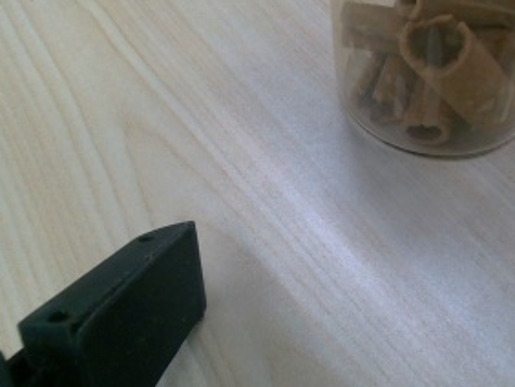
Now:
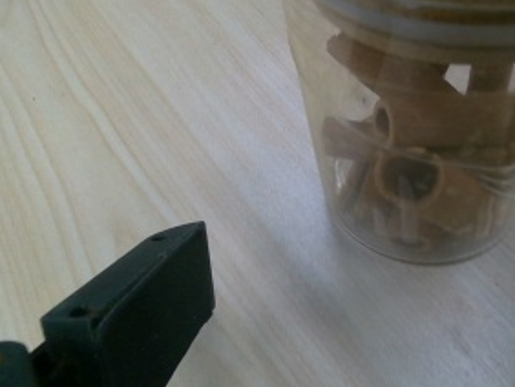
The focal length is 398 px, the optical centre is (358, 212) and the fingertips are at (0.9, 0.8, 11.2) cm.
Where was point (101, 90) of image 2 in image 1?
out of view
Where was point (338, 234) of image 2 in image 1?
[353, 130]
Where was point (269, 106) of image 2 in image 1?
[280, 14]
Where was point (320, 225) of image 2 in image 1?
[335, 122]
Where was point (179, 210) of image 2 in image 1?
[190, 106]
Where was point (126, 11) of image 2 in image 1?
out of view
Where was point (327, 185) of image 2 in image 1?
[343, 81]
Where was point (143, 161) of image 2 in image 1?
[150, 60]
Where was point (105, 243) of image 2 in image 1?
[114, 135]
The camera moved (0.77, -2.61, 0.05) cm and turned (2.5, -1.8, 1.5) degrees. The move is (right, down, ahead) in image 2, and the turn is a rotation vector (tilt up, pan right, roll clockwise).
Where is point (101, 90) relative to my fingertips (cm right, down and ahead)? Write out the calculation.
Same point in image 1: out of view, so can't triangulate
Depth by eye: about 15.6 cm
Right of the camera: about -10.2 cm
Down from the camera: about -4.9 cm
Offset = (right, down, depth) - fingertips = (-10.2, -4.9, 15.6) - (0.9, 0.8, 11.2) = (-11.1, -5.7, 4.4) cm
Between the fingers? no
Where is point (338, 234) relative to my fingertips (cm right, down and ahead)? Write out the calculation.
Same point in image 1: (353, 130)
Lens distortion: small
With the camera's turn undone = (353, 130) rotated by (-2.5, 1.8, -1.5) degrees = (364, 148)
Parallax in y = 148 - 234 = -86 px
Pixels from centre = 148 - 212 = -64 px
Depth = (focal length * move down - pixels from centre * move ahead) / parallax = (398 * (-2.61) - (-64) * 0.05) / (-86) = (-1038.78 - (-3.2)) / (-86) = -1035.58 / (-86) = 12.0 cm
Right of the camera = (x - centre x) * depth / focal length = (338 - 358) * 12.0 / 398 = -0.6 cm
Down from the camera = (y - centre y) * depth / focal length = (234 - 212) * 12.0 / 398 = 0.7 cm
Offset = (right, down, depth) - fingertips = (-0.6, 0.7, 12.0) - (0.9, 0.8, 11.2) = (-1.5, -0.1, 0.8) cm
Between the fingers? maybe
